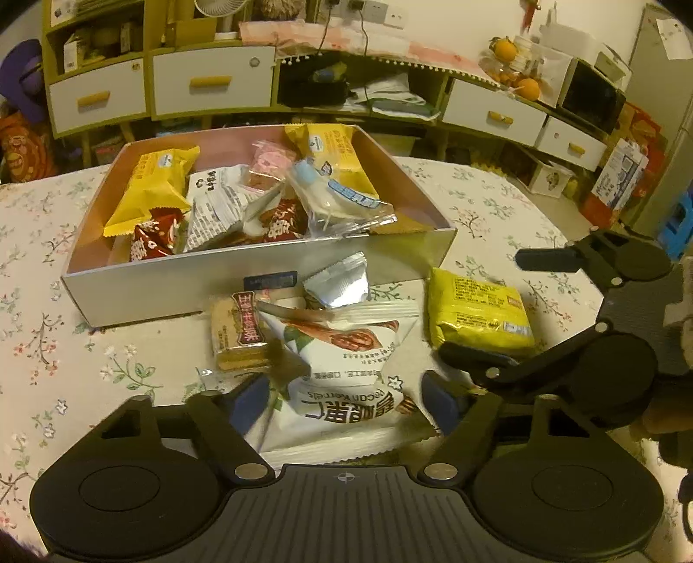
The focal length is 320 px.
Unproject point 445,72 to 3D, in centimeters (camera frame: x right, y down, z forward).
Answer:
(31.6, -73.9, 82.8)

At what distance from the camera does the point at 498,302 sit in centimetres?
20.3

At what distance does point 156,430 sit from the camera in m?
0.068

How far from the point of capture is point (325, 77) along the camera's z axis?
2.537ft

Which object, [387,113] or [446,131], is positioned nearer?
[387,113]

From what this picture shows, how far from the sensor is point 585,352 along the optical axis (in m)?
0.120

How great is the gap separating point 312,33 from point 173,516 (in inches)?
41.45

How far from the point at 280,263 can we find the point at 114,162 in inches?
7.89

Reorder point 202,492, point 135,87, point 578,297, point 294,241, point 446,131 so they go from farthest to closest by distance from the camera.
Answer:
point 446,131 > point 135,87 > point 578,297 > point 294,241 > point 202,492

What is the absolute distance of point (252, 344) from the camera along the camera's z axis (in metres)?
0.153

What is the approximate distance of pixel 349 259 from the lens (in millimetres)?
190

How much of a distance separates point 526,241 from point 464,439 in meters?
0.314

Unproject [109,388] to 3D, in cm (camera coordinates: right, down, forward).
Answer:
(-13.7, 5.1, 14.3)

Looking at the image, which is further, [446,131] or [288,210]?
[446,131]

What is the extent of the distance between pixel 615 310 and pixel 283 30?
3.328 feet

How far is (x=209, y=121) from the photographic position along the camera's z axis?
83.6 centimetres

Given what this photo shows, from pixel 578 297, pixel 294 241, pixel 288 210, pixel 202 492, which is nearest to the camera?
pixel 202 492

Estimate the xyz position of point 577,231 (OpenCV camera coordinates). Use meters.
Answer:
(0.987, -0.293, 1.118)

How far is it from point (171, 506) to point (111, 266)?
14.4cm

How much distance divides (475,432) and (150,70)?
107.0cm

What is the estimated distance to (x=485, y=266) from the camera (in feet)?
0.879

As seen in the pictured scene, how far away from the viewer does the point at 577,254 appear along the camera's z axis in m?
0.180

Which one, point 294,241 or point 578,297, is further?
point 578,297
